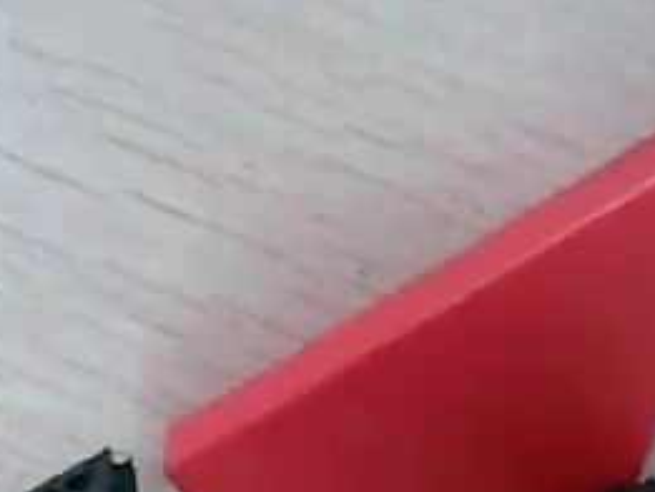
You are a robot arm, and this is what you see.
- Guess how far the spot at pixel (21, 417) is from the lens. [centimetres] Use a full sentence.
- The distance between the lens and the spot at pixel (21, 417) is 12.2 centimetres.
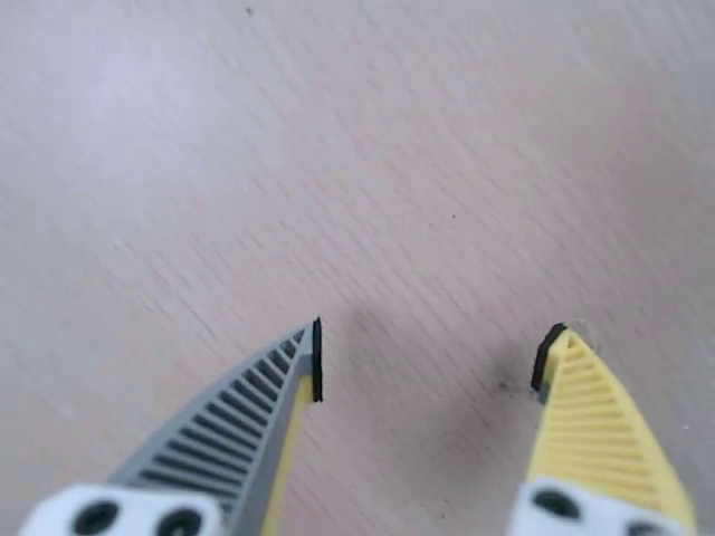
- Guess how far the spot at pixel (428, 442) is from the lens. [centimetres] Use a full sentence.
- The distance between the lens and the spot at pixel (428, 442) is 14.5 centimetres.
